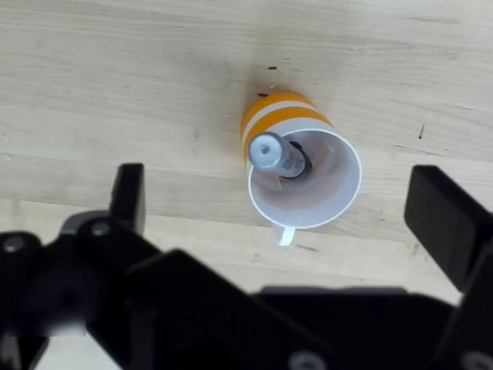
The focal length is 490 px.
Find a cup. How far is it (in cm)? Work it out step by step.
Location: (316, 203)
Edge pixels: (254, 102), (332, 220)
Span in pixels = sqrt((332 - 254)^2 + (220 - 102)^2) = 141 px
Physical span: about 10.3 cm
Distance = focal length * physical span / span in pixels = 490 * 10.3 / 141 = 35.8 cm
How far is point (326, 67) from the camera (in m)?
0.368
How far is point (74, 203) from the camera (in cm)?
41.1
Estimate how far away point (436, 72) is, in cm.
37.1
